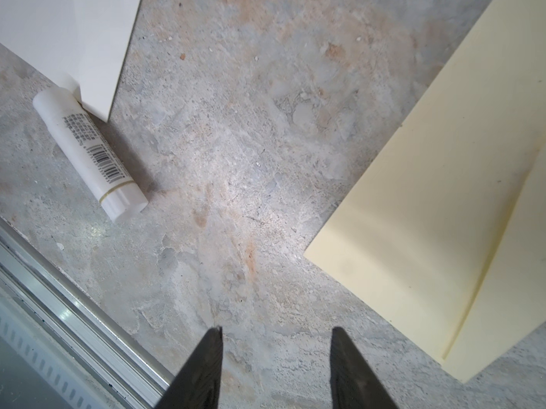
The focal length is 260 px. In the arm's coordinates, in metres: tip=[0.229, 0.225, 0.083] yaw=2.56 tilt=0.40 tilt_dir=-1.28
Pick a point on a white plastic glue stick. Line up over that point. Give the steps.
White plastic glue stick: pixel (70, 126)
Spot straight below the gripper: (303, 257)
Offset right in the picture ≈ -0.147 m
Offset up in the picture ≈ 0.076 m
Picture right, in the arm's axes = (cos(yaw), sin(yaw)) = (cos(2.56), sin(2.56)) = (-0.836, 0.549)
Picture up, in the arm's axes = (-sin(yaw), cos(yaw)) = (-0.549, -0.836)
Move = offset right * picture right + offset up * picture up = -0.147 * (-0.836, 0.549) + 0.076 * (-0.549, -0.836) = (0.081, -0.144) m
New position = tip + move = (0.229, 0.225) + (0.081, -0.144) = (0.310, 0.081) m
Distance to move = sqrt(0.081^2 + (-0.144)^2) = 0.165 m
Lined up to begin with (within 0.02 m)? 0.165 >= 0.02, so no
